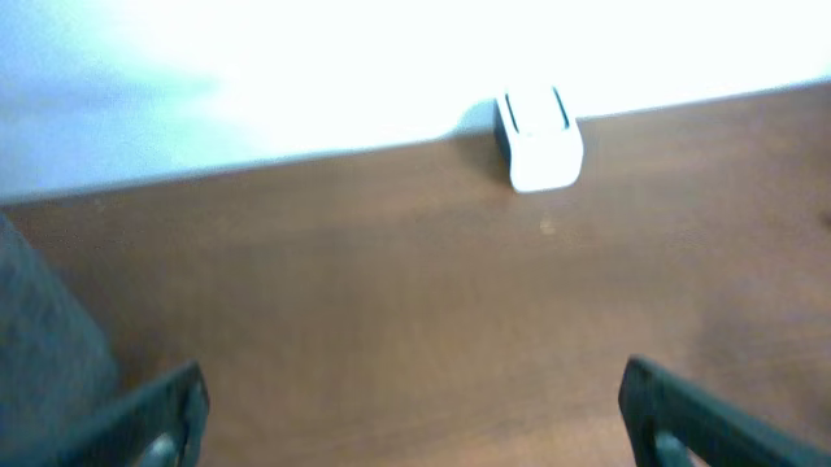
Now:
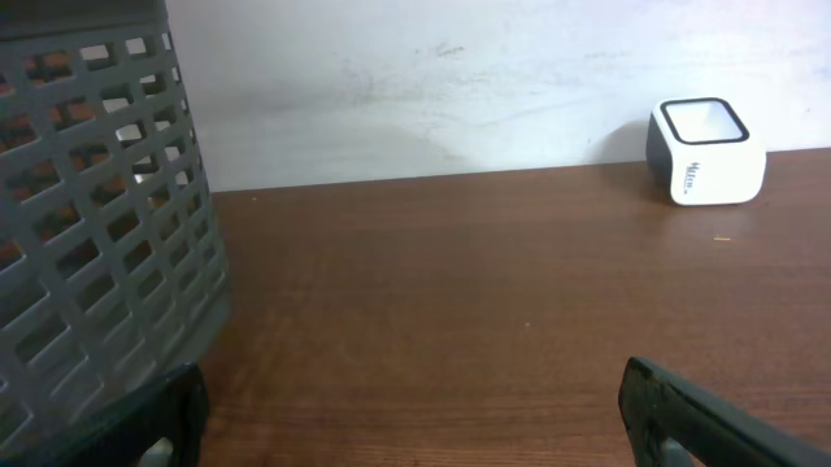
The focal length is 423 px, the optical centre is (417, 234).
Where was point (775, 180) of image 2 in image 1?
[591, 153]
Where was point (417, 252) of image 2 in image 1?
[295, 267]
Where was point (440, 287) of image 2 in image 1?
[322, 309]
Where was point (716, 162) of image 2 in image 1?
[545, 152]
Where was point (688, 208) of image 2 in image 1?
[525, 194]
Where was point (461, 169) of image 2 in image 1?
[326, 148]
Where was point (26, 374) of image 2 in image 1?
out of view
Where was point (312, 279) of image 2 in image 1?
[196, 315]
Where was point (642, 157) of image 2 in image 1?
[491, 126]
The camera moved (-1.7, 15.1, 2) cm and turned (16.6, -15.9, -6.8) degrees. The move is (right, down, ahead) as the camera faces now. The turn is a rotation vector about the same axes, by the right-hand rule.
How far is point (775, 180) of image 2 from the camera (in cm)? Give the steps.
Same point in image 1: (591, 153)
Lens distortion: small
With the camera's turn undone = (591, 153) rotated by (-16.6, 15.9, 6.8) degrees = (752, 307)
Disparity in y = 307 - 180 = 127 px
Pixels from centre = 307 - 234 = 73 px
Depth = (focal length · move down - pixels from centre · move ahead) / disparity = (423 · 15.1 - 73 · 2) / 127 = (6387.3 - 146) / 127 = 6241.3 / 127 = 49.1 cm
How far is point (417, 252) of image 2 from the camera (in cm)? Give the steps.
Same point in image 1: (295, 267)
Lens distortion: small
With the camera's turn undone = (295, 267) rotated by (-16.6, 15.9, 6.8) degrees = (402, 385)
Disparity in y = 385 - 252 = 133 px
Pixels from centre = 385 - 234 = 151 px
Depth = (focal length · move down - pixels from centre · move ahead) / disparity = (423 · 15.1 - 151 · 2) / 133 = (6387.3 - 302) / 133 = 6085.3 / 133 = 45.8 cm
